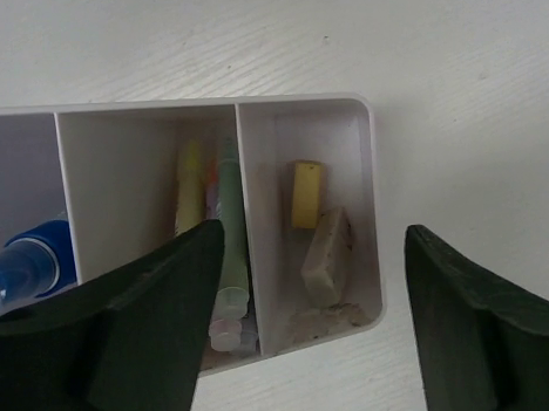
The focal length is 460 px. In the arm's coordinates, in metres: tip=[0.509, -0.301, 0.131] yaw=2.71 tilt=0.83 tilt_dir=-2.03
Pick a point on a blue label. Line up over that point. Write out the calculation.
Blue label: at (17, 264)
Where the gripper would land: (313, 206)
Error right in the image ≈ -0.086 m
Error up in the image ≈ -0.007 m
Image right, in the arm's axes = (cos(yaw), sin(yaw)) = (cos(2.71), sin(2.71)) = (-0.908, 0.418)
Image up, in the arm's axes = (-sin(yaw), cos(yaw)) = (-0.418, -0.908)
Move = error right × image right + error up × image up = -0.086 × (-0.908, 0.418) + (-0.007) × (-0.418, -0.908) = (0.081, -0.030) m
Target = tip + move = (0.509, -0.301) + (0.081, -0.030) = (0.590, -0.331) m
Distance to move = √(0.081² + (-0.030)²) = 0.086 m
Lined up already (within 0.02 m)? 0.086 ≥ 0.02, so no
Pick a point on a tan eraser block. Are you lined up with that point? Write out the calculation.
Tan eraser block: at (326, 255)
Where the gripper would land: (313, 206)
Error right in the image ≈ 0.006 m
Error up in the image ≈ -0.018 m
Image right, in the arm's axes = (cos(yaw), sin(yaw)) = (cos(2.71), sin(2.71)) = (-0.908, 0.418)
Image up, in the arm's axes = (-sin(yaw), cos(yaw)) = (-0.418, -0.908)
Move = error right × image right + error up × image up = 0.006 × (-0.908, 0.418) + (-0.018) × (-0.418, -0.908) = (0.002, 0.019) m
Target = tip + move = (0.509, -0.301) + (0.002, 0.019) = (0.511, -0.282) m
Distance to move = √(0.002² + 0.019²) = 0.019 m
Lined up (within 0.02 m)? 0.019 < 0.02, so yes
